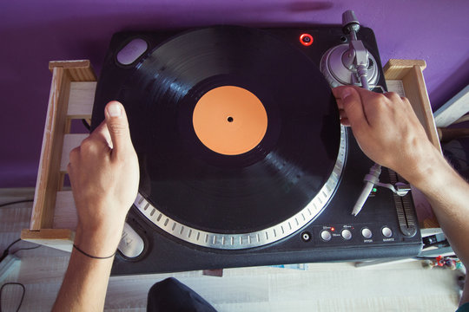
Wider than 15 cm? I mean the turntable platter. Yes.
what is distance of the wooden frame @ (80, 105) to the camera 66.3 cm.
How much length does the wooden frame @ (80, 105) have? 58.9 cm.
camera to the black string bracelet distance pls 52.1 cm.
